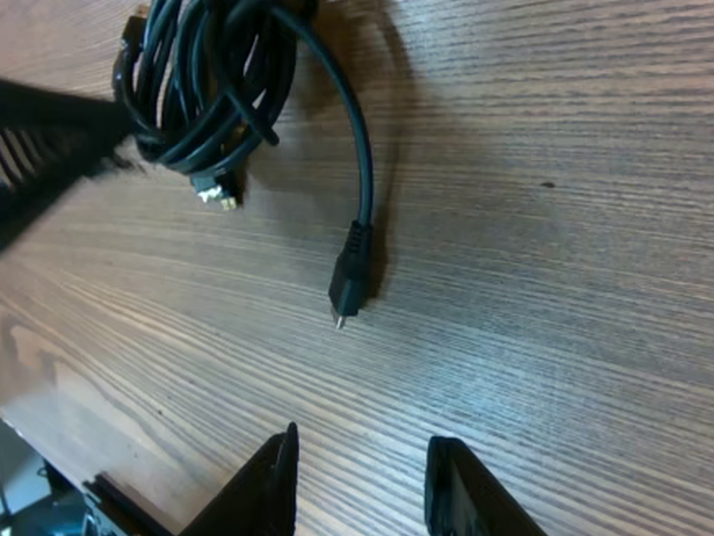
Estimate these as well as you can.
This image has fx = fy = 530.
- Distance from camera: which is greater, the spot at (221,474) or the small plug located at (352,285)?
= spot at (221,474)
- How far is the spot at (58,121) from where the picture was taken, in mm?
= 210
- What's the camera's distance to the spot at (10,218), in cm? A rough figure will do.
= 19
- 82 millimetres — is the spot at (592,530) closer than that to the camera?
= no
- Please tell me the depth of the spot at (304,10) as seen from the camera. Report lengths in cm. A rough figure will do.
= 21
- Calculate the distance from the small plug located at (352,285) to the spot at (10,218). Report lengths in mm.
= 133
